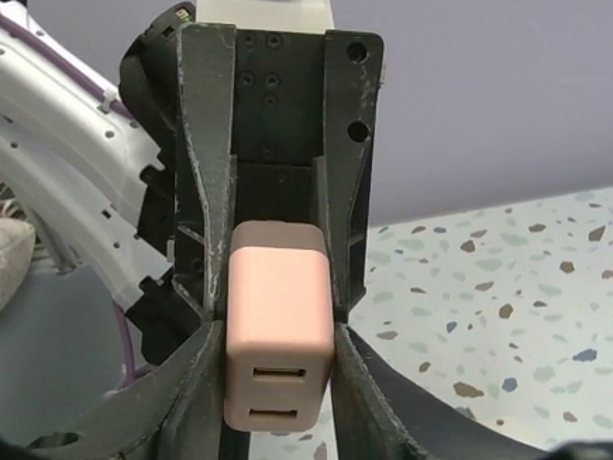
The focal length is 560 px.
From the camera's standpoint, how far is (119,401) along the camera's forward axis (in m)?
0.089

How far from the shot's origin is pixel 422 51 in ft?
2.144

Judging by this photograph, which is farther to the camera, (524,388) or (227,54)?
(524,388)

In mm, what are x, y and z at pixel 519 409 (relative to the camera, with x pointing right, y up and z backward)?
(176, -149, -455)

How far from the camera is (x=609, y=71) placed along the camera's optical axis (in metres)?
0.666

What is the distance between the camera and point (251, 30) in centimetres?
21.6

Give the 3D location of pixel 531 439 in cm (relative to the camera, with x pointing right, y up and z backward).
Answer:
(17.7, -16.4, -43.0)

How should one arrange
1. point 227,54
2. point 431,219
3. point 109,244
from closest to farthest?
point 227,54
point 109,244
point 431,219

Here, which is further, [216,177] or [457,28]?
[457,28]

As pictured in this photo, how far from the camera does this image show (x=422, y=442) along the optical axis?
0.227ft

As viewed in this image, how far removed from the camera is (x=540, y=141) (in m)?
0.712

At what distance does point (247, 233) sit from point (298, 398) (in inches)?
1.74

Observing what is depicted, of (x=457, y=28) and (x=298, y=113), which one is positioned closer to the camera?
(x=298, y=113)

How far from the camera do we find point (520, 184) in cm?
74.3

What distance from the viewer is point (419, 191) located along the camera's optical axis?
29.55 inches

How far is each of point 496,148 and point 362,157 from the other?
1.885 ft

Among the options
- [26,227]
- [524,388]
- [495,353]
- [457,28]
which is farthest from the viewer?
[26,227]

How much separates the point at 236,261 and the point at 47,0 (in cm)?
60.7

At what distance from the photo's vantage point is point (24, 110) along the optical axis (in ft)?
1.209

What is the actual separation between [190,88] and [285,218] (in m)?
0.061

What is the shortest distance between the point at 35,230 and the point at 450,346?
0.569 meters

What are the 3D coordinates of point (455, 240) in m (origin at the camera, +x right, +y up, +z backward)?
(0.175, -0.013, -0.661)

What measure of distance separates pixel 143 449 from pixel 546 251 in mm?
614
